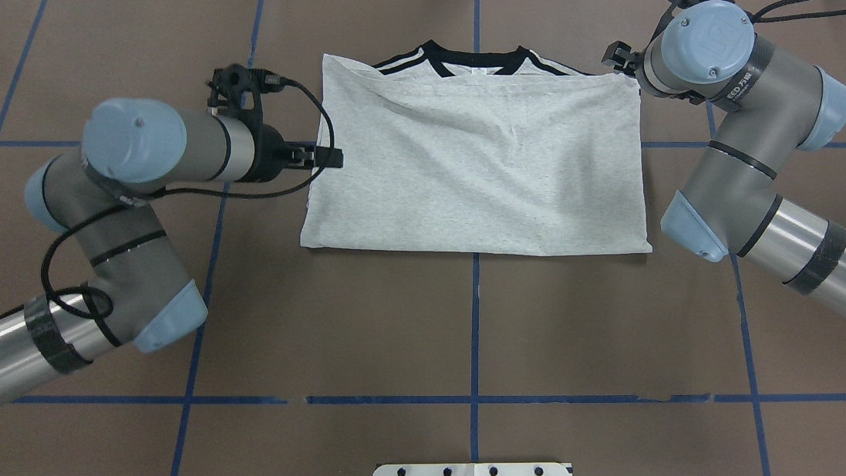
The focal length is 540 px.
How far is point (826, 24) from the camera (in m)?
0.99
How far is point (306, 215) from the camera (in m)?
0.84
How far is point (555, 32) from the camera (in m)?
0.98
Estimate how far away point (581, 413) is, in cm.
75.4
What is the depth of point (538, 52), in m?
0.96
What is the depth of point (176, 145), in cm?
51.2
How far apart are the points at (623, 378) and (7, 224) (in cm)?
96.4
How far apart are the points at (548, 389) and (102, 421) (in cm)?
61.5
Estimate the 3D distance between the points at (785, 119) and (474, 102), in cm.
50.2
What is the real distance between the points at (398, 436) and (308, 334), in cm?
19.5
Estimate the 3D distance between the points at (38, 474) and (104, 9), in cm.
77.2
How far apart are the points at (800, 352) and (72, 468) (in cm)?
102.1
